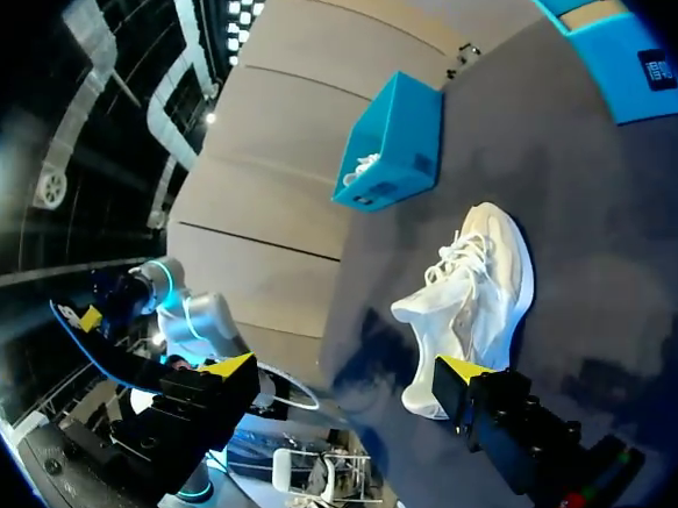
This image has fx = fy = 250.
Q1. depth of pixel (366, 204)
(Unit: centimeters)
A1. 75.1 cm

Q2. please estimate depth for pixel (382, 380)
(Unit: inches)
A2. 19.6 in

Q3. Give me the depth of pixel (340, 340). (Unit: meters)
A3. 0.820 m

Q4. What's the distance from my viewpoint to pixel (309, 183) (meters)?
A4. 1.909 m

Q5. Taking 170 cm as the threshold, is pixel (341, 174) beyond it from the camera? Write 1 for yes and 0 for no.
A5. 0

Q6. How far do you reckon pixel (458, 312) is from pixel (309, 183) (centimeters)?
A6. 184.1 cm

